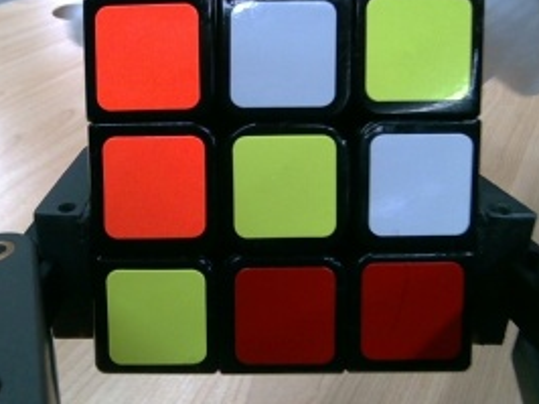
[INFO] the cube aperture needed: 0.6 inches
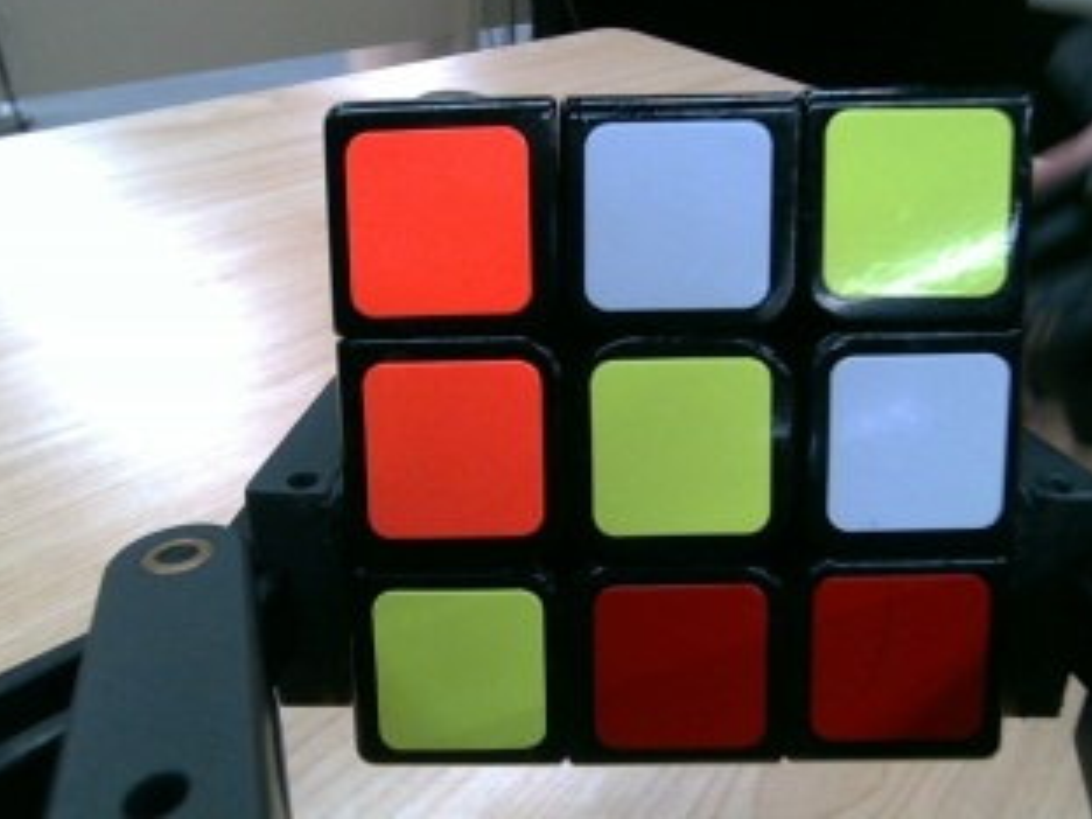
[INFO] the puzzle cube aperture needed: 2.4 inches
